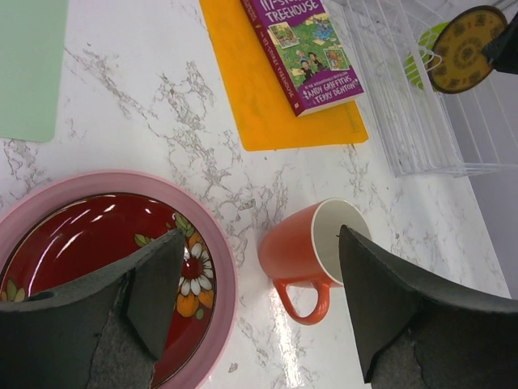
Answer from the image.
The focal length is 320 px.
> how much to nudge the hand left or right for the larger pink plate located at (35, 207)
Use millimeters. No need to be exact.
left 169 mm
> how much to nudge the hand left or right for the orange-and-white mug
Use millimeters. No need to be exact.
right 34 mm
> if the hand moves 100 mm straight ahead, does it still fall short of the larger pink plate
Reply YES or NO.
NO
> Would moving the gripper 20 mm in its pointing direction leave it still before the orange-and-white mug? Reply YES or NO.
YES
